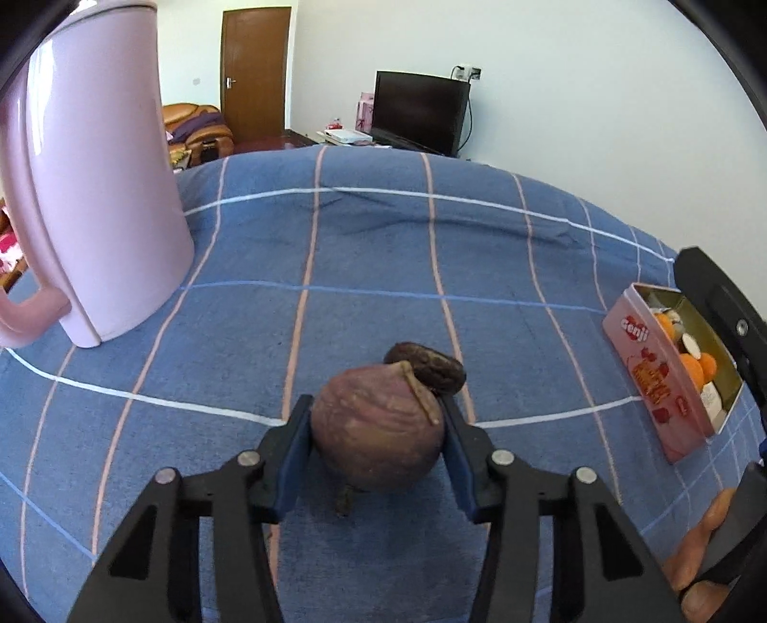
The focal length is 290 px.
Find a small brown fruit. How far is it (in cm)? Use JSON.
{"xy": [426, 366], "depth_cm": 11.8}
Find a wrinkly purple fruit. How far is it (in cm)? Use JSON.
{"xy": [376, 432], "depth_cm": 8.5}
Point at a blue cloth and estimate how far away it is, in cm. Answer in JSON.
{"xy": [374, 249], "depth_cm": 20.9}
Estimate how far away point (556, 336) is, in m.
0.182
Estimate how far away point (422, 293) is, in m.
0.193
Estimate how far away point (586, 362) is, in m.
0.169
